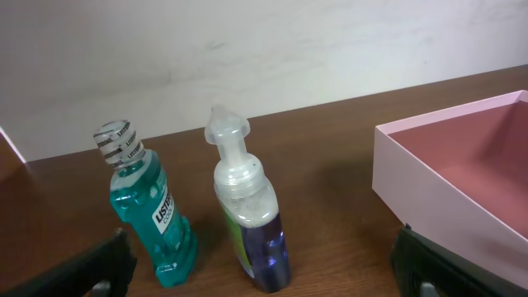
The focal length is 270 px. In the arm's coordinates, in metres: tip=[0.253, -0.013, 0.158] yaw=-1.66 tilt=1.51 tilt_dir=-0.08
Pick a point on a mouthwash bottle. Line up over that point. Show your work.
Mouthwash bottle: at (142, 200)
Going straight down, the gripper lands: below the picture
Error right in the picture ≈ -0.116 m
Error up in the picture ≈ 0.112 m
Picture right, in the arm's axes = (cos(yaw), sin(yaw)) = (cos(-1.66), sin(-1.66)) = (-0.089, -0.996)
Picture up, in the arm's axes = (-sin(yaw), cos(yaw)) = (0.996, -0.089)
Move = error right × picture right + error up × picture up = -0.116 × (-0.089, -0.996) + 0.112 × (0.996, -0.089) = (0.122, 0.106) m
Goal = tip + move = (0.253, -0.013) + (0.122, 0.106) = (0.375, 0.093) m
Length of the move = √(0.122² + 0.106²) = 0.162 m
Lined up already (within 0.02 m)? 0.162 ≥ 0.02, so no
